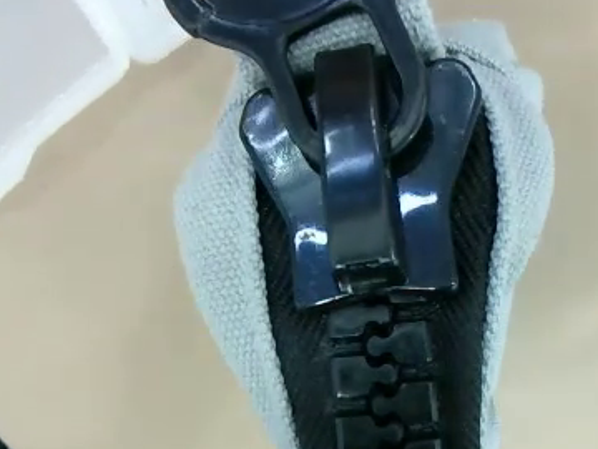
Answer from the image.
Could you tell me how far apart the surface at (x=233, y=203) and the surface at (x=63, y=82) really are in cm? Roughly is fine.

26

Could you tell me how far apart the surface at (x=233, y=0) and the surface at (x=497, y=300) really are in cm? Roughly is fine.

6

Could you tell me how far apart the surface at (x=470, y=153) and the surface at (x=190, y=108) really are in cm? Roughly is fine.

24

